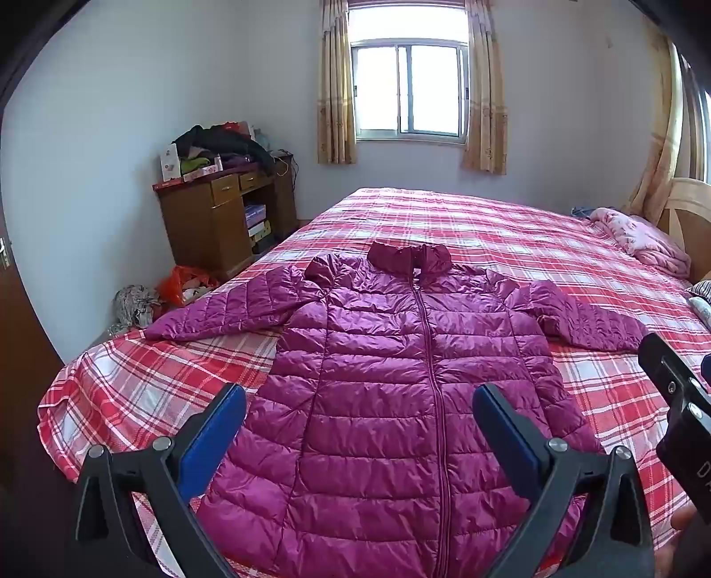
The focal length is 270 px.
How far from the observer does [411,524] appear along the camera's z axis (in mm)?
180

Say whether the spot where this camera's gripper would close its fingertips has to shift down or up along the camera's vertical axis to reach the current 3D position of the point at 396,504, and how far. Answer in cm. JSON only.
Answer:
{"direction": "down", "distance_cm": 15.0}

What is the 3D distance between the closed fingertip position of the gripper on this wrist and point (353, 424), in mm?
174

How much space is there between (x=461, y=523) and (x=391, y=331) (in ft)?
0.889

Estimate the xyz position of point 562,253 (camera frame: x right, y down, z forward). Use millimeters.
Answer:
(679, -165, 704)

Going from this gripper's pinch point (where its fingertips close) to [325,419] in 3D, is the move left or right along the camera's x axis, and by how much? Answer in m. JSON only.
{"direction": "left", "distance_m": 0.036}

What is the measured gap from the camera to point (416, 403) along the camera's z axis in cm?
28.3

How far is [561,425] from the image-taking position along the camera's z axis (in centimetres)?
21.9

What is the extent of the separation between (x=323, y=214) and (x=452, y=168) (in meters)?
1.530

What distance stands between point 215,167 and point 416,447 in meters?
1.762

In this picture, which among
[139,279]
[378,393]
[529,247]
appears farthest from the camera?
[139,279]

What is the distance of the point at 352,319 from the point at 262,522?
0.303 meters

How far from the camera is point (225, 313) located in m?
0.443

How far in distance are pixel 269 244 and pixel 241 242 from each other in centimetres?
48.4

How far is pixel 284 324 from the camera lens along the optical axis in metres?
0.423

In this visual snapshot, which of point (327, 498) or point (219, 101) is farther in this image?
point (219, 101)

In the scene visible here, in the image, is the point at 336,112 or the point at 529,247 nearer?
the point at 529,247

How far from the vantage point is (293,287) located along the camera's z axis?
0.455 meters

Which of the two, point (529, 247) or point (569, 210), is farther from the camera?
point (569, 210)

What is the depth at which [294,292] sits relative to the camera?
0.446m

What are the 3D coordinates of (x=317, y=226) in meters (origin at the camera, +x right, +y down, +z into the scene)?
(-0.137, -0.256, 0.880)

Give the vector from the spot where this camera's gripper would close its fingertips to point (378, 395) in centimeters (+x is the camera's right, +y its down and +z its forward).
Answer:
(2.4, 7.1, 17.0)

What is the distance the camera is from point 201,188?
1342mm

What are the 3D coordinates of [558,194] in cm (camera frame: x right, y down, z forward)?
(174.0, -94.5, 174.6)

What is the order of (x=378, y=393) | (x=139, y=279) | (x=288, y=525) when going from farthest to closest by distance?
(x=139, y=279)
(x=378, y=393)
(x=288, y=525)

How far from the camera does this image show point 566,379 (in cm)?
29.7

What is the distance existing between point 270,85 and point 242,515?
2836 millimetres
